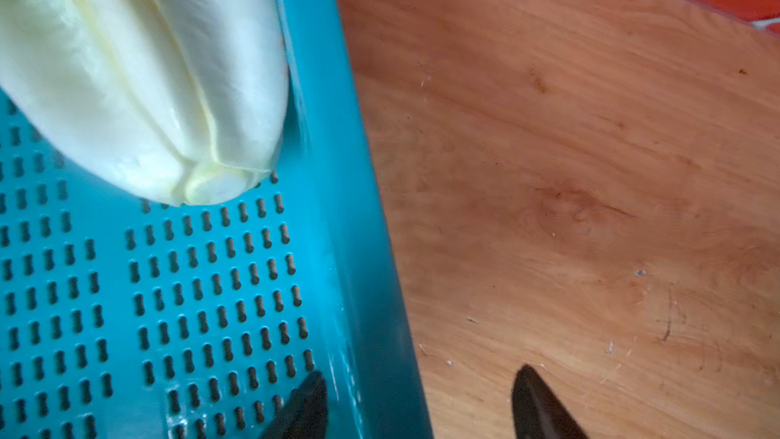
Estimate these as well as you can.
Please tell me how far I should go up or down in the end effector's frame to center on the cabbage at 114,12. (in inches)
3.4 inches up

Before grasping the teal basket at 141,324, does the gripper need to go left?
Yep

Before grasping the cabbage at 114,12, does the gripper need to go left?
Yep

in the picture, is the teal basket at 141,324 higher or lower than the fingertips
Higher

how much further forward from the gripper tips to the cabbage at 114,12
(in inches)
1.9 inches

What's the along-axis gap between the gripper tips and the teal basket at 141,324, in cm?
5.6 centimeters

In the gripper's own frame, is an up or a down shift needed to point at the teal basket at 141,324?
Down

